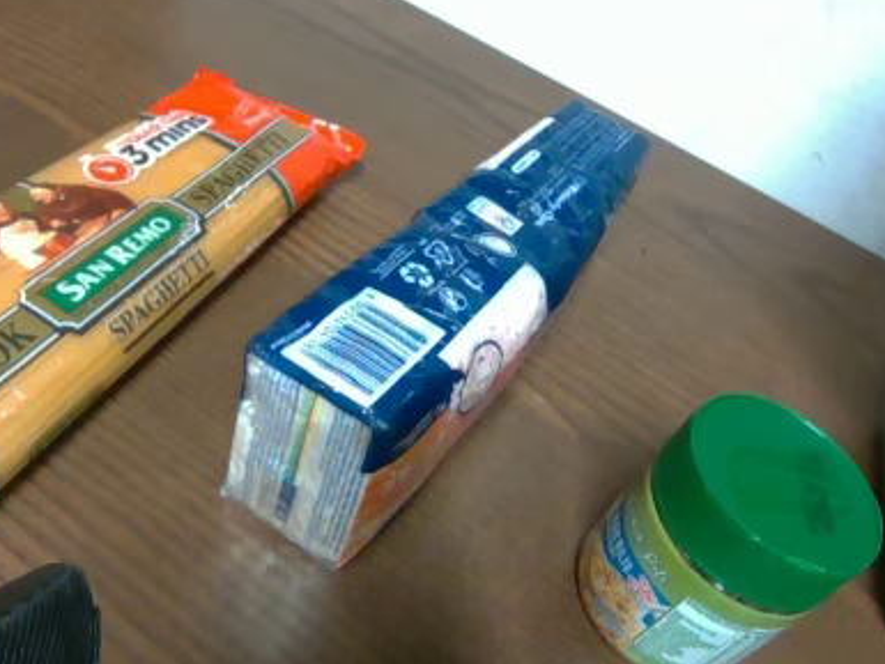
> How far should the jaws open to grab the green-lidded jar?
~6.0cm
> How long is the green-lidded jar physically?
~10.0cm
